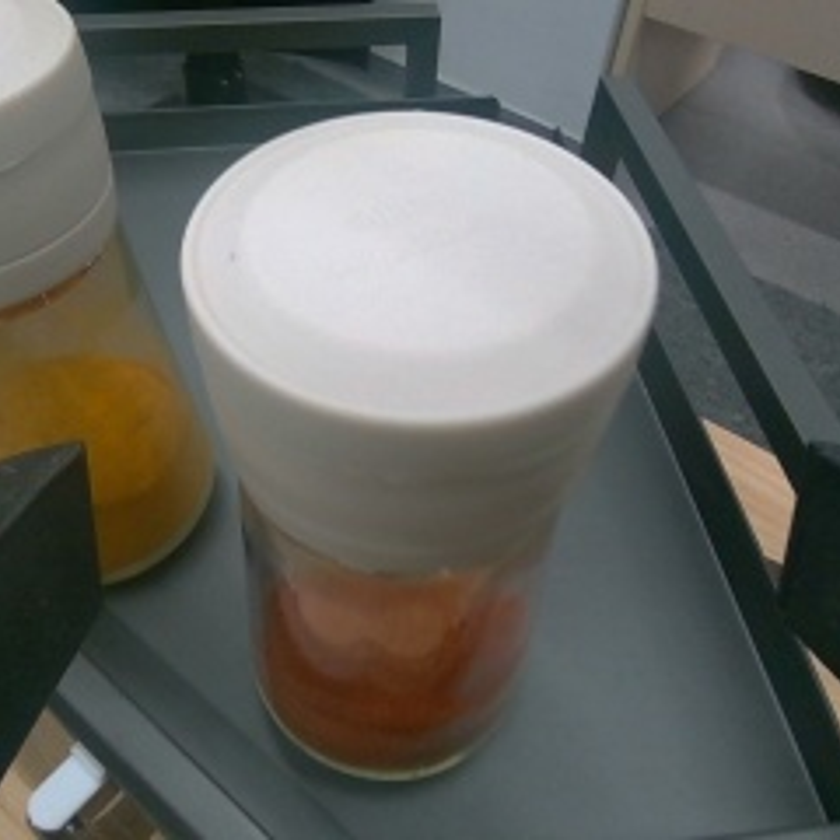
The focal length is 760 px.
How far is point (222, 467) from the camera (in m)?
0.228
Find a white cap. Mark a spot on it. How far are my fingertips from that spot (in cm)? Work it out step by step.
Where the fingertips would meet: pixel (433, 465), depth ~ 11.2 cm
White cap: pixel (421, 267), depth ~ 9.1 cm
Forward = object depth - fingertip depth = 9.1 - 11.2 = -2.1 cm
Right of the fingertips ~ -0.3 cm
Down from the fingertips ~ -2.5 cm
Distance = sqrt(forward**2 + right**2 + down**2) = sqrt((-2.1)**2 + (-0.3)**2 + (-2.5)**2) = 3.3 cm
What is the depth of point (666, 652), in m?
0.196
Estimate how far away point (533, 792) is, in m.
0.176
